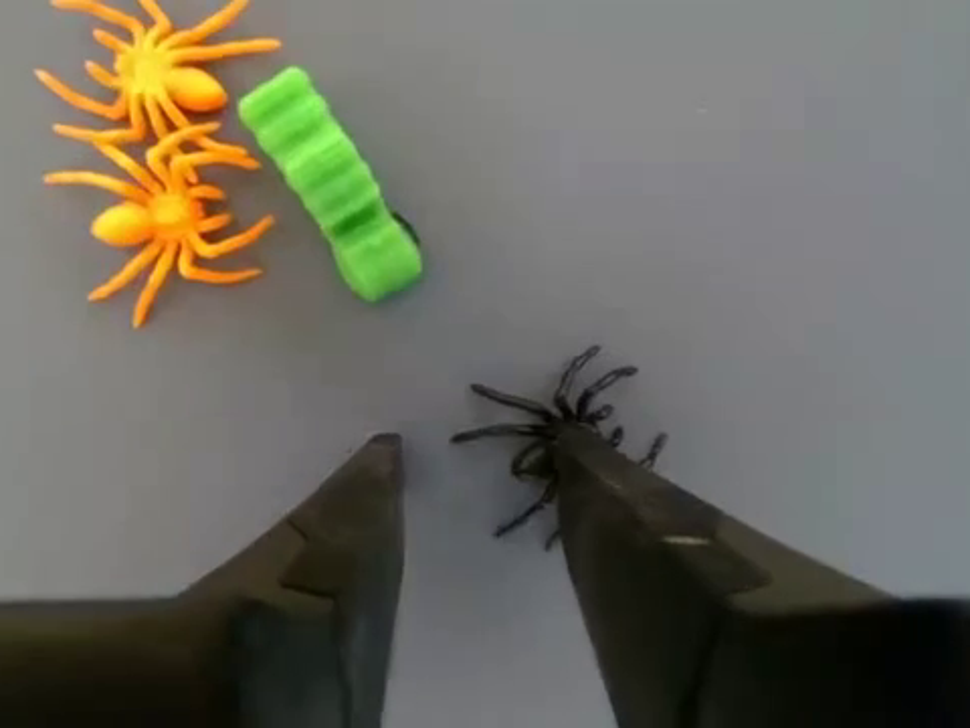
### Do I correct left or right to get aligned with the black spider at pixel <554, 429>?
right

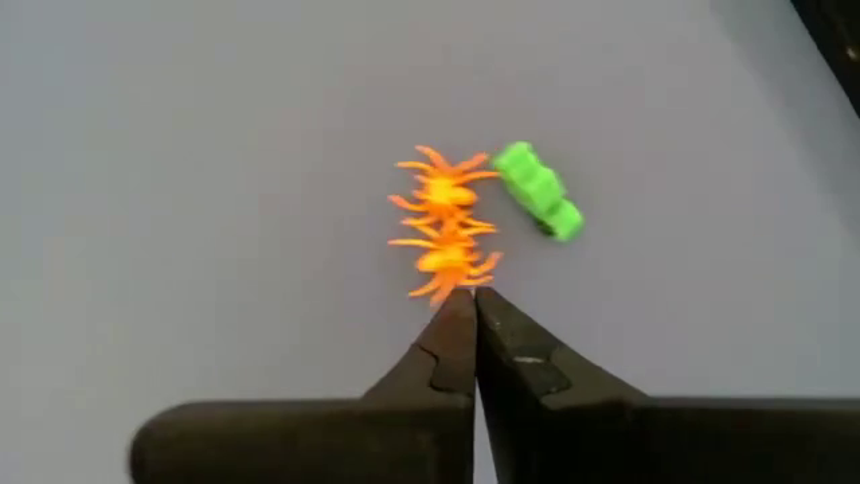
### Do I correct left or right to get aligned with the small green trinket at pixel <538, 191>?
right

